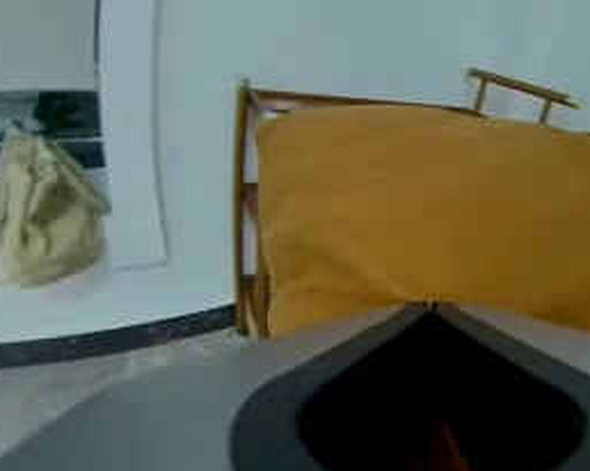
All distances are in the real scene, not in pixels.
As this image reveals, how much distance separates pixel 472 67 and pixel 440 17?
0.209 meters

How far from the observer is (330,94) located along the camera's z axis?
76.2 cm

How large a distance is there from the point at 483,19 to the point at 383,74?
375 millimetres

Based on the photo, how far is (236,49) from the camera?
2.122ft

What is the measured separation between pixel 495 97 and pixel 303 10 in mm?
627

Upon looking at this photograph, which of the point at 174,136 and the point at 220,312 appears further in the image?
the point at 220,312

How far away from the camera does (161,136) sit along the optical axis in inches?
27.93

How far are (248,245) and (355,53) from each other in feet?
1.729

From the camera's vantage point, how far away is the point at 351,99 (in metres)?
0.778

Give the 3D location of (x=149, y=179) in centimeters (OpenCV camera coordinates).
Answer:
(-30.1, -10.3, 74.5)

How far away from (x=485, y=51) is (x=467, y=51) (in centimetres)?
8.0

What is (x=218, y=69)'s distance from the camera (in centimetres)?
66.2

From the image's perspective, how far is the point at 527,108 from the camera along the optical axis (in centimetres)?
85.8

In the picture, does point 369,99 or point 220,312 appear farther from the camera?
point 220,312

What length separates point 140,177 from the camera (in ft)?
2.409

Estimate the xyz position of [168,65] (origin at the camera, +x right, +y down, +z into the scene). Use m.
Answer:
(-0.257, -0.301, 0.632)

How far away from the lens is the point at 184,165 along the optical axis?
761 mm

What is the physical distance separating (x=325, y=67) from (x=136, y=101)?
39.3 cm

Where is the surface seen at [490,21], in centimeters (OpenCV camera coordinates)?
(53.2, -61.7, 75.5)

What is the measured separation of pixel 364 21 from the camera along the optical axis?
67.7cm
